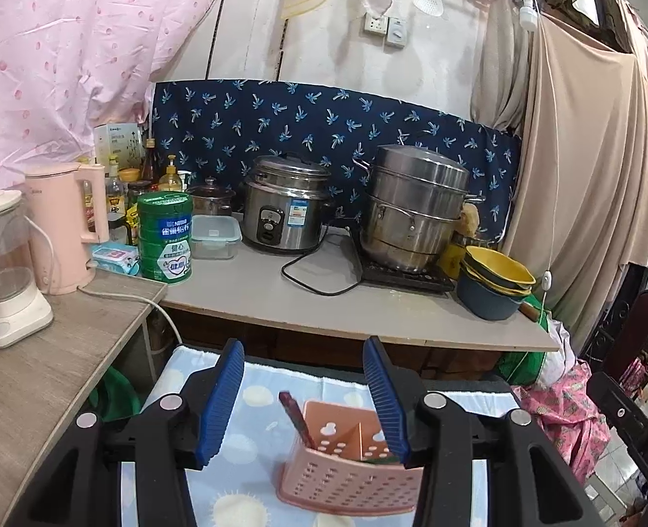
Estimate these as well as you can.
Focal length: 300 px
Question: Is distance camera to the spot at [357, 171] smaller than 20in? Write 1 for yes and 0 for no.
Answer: 0

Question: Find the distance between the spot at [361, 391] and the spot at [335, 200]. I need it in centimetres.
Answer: ~78.7cm

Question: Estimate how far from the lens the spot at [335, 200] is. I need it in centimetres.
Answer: ~112.0cm

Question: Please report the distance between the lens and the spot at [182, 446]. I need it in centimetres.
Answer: ~5.9cm

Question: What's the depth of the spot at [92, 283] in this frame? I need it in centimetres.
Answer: ~48.7cm

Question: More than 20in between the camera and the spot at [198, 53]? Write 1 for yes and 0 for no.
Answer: 1

